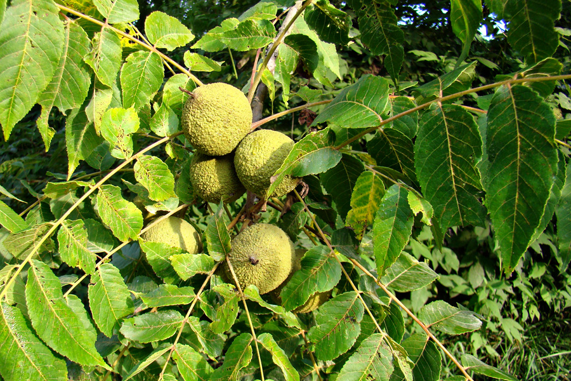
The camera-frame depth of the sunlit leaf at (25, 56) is 30 centimeters.
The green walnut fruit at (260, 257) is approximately 5 centimeters in width.
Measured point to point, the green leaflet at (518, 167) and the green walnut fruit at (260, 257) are 18 centimeters apart.
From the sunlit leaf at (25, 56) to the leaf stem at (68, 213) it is 11 centimeters.
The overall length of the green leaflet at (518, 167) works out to 9 centimeters.
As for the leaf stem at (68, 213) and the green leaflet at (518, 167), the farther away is the leaf stem.
